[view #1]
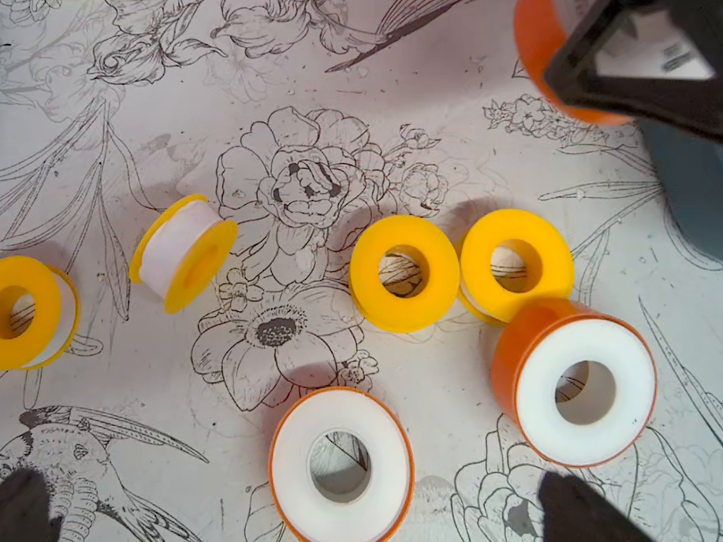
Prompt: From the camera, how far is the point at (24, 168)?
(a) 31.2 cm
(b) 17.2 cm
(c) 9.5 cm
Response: a

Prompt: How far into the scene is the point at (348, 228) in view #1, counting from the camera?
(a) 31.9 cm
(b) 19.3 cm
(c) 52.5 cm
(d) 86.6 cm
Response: a

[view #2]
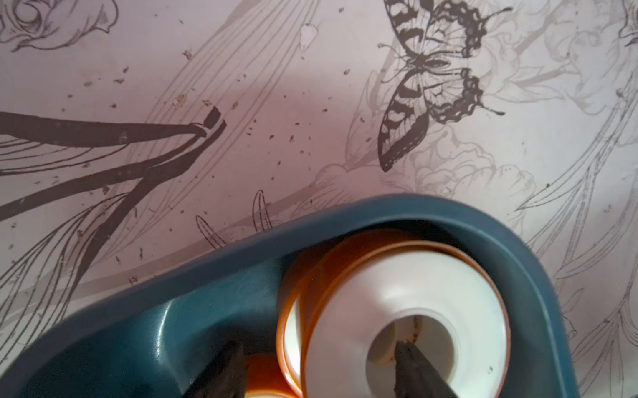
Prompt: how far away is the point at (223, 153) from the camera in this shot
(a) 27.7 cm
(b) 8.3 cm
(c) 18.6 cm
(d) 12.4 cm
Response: d

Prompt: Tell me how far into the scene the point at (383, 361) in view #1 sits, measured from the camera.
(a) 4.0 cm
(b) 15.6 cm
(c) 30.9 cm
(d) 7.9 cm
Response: c

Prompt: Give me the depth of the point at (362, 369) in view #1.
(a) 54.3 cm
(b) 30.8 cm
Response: b

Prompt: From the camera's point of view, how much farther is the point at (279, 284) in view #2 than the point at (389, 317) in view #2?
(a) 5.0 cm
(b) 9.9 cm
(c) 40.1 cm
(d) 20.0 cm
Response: a

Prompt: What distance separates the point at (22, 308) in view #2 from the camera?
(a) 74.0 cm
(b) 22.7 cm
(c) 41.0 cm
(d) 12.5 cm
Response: d

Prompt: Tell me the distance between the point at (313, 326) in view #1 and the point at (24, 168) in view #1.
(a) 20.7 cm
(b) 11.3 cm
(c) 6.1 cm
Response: a

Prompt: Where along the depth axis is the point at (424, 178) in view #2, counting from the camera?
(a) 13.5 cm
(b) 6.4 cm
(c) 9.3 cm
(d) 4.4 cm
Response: a

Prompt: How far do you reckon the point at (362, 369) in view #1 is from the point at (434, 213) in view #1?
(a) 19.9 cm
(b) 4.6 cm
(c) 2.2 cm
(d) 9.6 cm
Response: d

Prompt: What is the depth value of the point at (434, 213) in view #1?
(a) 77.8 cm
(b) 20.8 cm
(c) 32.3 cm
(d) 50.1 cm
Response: c

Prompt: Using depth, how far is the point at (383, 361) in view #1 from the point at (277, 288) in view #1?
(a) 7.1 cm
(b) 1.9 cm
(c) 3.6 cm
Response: a

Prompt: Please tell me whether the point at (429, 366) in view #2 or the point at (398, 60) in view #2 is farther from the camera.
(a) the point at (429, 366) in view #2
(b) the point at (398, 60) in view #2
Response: b

